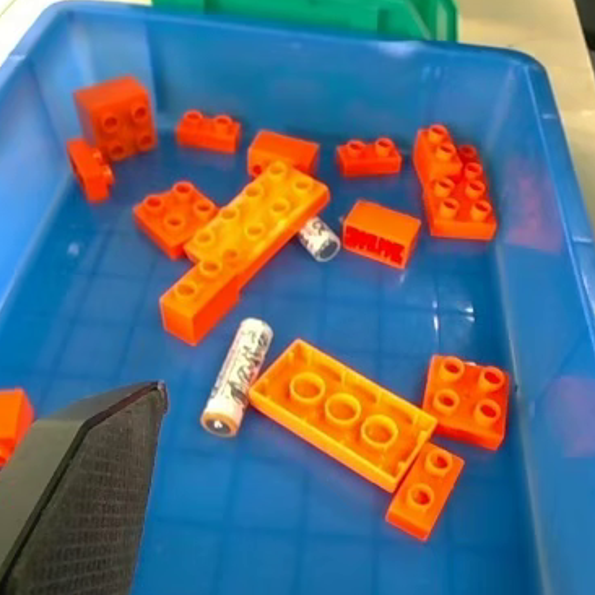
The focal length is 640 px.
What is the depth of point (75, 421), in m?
0.075
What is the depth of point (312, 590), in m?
0.198
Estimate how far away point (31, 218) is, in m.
0.272
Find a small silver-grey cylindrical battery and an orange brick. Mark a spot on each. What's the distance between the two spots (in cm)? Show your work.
Small silver-grey cylindrical battery: pixel (223, 410), depth ≈ 22.2 cm
Orange brick: pixel (356, 421), depth ≈ 22.2 cm
Gap in the image plane ≈ 4.6 cm
Depth gap = 22.2 − 22.2 = 0.0 cm
Total distance = √(gap in the image plane² + depth gap²) = √(4.6² + 0.0²) = 4.6 cm
